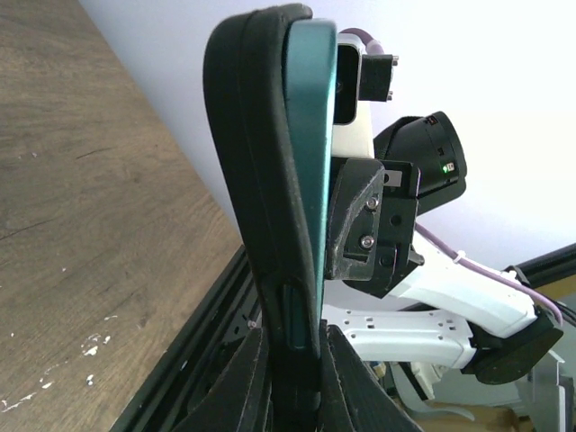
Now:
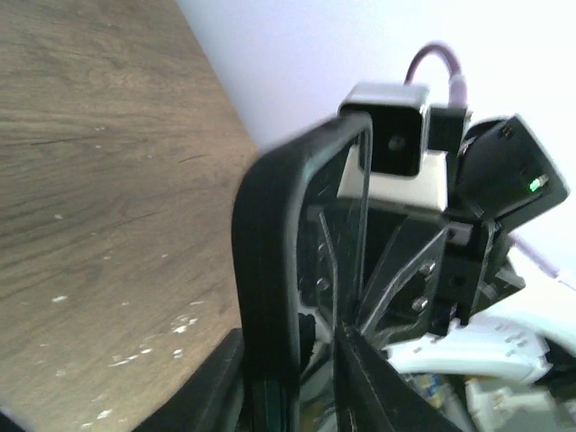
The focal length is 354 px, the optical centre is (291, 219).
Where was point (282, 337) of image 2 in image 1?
on the gripper
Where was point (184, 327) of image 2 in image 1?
[98, 347]
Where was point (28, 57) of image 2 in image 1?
out of view
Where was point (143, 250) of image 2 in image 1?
[35, 266]
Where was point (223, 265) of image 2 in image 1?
[142, 270]
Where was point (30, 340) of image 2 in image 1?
out of view
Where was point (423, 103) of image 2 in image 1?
moved
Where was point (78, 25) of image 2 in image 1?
out of view
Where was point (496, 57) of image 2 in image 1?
[408, 29]
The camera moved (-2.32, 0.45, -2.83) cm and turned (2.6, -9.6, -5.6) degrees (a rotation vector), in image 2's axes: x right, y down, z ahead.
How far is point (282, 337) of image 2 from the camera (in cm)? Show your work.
Same point in image 1: it moves with the camera, so can't triangulate
Depth by eye ≈ 6.7 cm
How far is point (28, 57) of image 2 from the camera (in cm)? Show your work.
Same point in image 1: out of view, so can't triangulate
Depth by eye ≈ 37.0 cm
